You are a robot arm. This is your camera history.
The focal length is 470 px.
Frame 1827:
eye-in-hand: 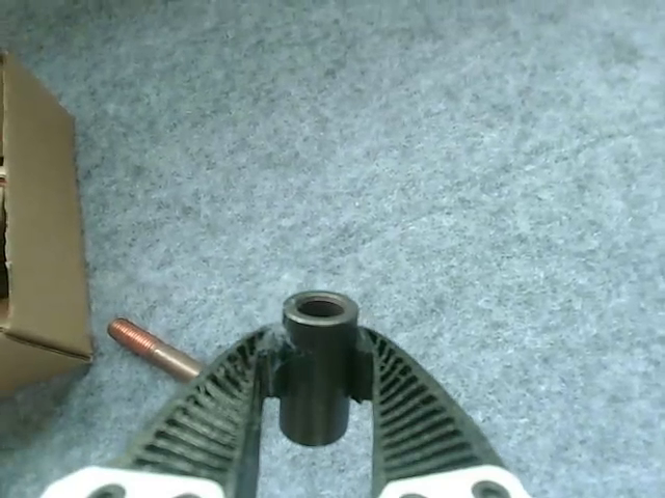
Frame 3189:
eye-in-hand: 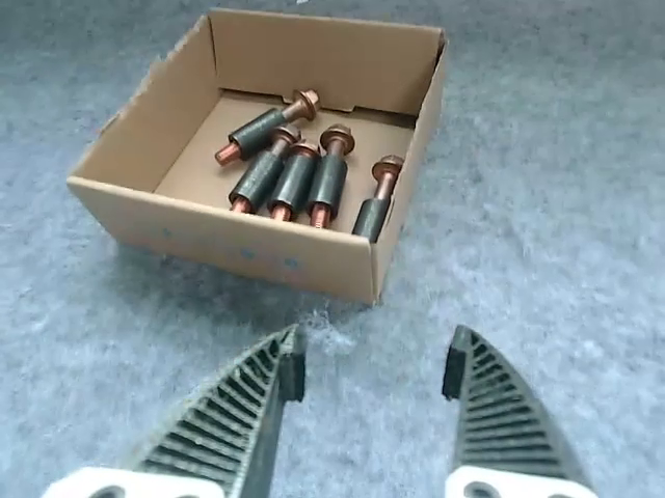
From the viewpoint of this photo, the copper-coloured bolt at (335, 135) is 27.0 cm away.
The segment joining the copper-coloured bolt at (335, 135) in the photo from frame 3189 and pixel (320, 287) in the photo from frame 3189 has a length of 9.4 cm.
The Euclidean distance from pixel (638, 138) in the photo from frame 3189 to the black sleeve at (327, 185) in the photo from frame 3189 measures 18.2 cm.
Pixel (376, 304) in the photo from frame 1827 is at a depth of 19.6 cm.
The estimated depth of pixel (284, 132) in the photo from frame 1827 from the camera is 23.9 cm.
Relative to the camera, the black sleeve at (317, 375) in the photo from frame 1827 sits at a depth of 11.3 cm.
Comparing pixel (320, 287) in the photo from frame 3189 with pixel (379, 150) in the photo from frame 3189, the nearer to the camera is pixel (320, 287) in the photo from frame 3189.
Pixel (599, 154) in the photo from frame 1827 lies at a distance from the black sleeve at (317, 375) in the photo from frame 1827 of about 16.6 cm.
